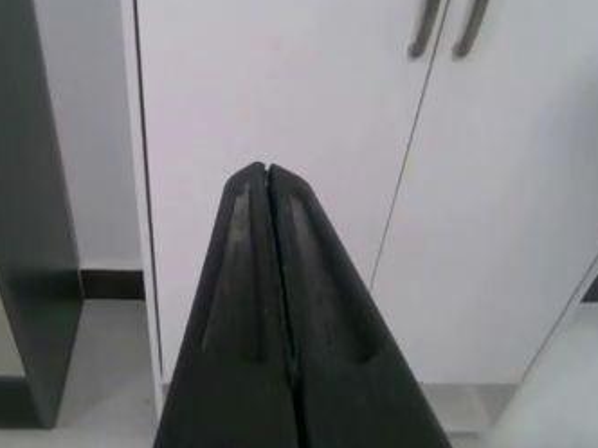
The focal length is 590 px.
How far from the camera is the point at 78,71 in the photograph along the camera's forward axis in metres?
0.813

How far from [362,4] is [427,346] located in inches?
20.26

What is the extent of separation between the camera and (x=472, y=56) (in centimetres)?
56.8

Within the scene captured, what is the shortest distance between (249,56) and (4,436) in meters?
0.740

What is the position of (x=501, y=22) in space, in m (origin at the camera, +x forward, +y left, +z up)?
(0.549, -0.178, 0.180)

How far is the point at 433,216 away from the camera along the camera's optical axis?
0.696 meters

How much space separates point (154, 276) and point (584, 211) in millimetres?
504

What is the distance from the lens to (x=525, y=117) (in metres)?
0.625

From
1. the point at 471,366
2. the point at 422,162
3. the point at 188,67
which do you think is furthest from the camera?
the point at 471,366

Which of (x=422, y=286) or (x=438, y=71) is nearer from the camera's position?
(x=438, y=71)

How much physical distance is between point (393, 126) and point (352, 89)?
64 millimetres

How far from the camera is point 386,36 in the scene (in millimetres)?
538

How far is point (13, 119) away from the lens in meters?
0.688

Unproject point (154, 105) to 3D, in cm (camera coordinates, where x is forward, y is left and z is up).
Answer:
(54.7, 13.9, 11.3)

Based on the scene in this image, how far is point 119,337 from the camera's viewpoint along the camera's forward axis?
105.8 cm

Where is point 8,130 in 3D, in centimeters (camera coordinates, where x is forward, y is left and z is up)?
(66.8, 35.1, 11.2)

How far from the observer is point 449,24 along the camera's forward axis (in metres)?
0.540

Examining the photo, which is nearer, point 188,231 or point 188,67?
point 188,67

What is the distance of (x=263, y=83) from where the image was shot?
55.1 centimetres

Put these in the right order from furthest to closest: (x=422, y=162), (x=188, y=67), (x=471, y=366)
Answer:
1. (x=471, y=366)
2. (x=422, y=162)
3. (x=188, y=67)

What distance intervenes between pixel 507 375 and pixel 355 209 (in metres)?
0.419

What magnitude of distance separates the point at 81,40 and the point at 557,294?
2.357 feet
